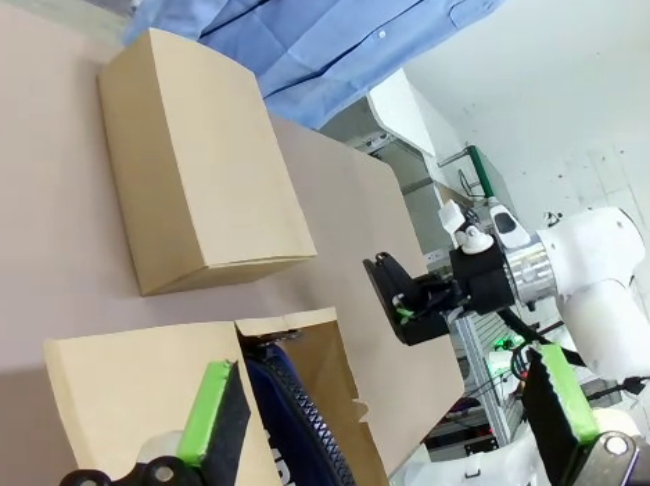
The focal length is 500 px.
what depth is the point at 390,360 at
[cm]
Maybe 85.5 cm.
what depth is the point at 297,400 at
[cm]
Maybe 41.4 cm.
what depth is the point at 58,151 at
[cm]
Maybe 40.9 cm.
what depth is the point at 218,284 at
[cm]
Maybe 51.6 cm.
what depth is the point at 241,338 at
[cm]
Maybe 42.8 cm.
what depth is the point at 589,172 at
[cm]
Maybe 310.0 cm.
